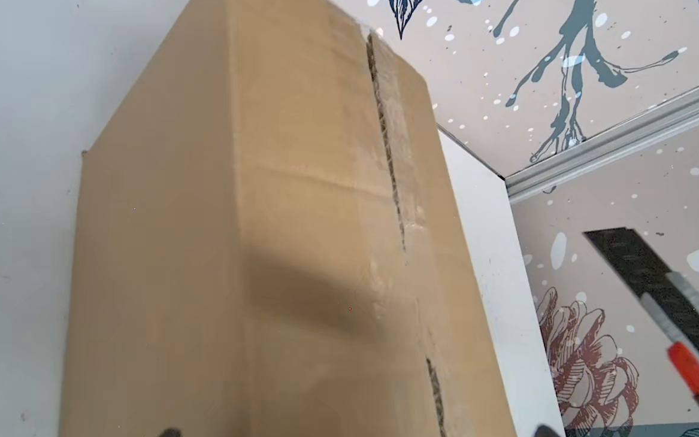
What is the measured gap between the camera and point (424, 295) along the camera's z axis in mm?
154

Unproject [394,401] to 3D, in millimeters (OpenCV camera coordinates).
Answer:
(14, 53, 125)

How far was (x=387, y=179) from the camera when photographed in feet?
0.531

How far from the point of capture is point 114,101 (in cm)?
27.0

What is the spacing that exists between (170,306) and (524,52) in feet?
1.977

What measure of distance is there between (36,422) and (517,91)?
67.5 cm

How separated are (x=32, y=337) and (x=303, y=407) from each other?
172 mm

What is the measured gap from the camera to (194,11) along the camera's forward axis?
0.153 m

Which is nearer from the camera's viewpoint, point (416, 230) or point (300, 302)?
point (300, 302)

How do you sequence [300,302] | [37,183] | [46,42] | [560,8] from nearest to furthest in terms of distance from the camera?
1. [300,302]
2. [37,183]
3. [46,42]
4. [560,8]

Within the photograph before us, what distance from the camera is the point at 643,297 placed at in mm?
167

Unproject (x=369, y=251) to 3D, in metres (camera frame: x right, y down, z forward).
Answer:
(0.007, 0.011, 0.140)

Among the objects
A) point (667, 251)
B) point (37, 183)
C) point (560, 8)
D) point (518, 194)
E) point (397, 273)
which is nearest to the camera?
point (397, 273)

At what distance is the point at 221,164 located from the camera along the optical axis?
0.121 meters

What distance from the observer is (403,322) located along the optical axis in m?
0.140

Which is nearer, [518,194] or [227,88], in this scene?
[227,88]

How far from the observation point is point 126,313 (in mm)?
157

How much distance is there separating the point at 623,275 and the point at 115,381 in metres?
0.211

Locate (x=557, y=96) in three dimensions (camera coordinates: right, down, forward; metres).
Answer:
(0.342, -0.187, 0.654)

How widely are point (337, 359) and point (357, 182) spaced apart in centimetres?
5.9

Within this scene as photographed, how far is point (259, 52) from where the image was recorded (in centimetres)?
13.7

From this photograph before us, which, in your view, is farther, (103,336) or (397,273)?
(103,336)

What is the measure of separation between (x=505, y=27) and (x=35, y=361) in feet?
1.939
